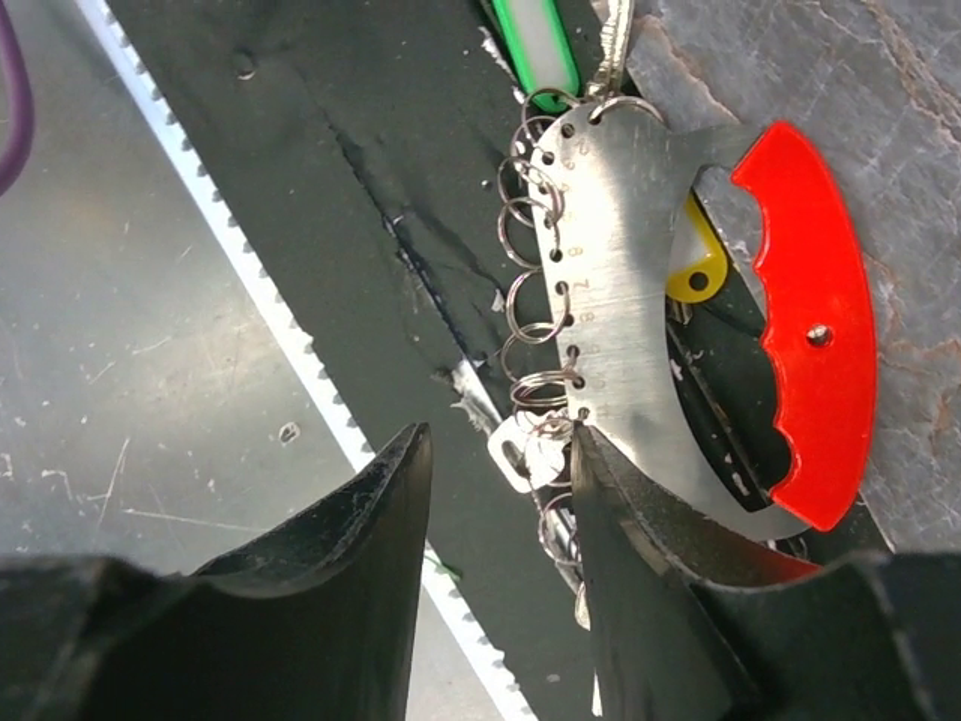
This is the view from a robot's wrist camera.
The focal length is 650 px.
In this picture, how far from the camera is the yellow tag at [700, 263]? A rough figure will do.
20 cm
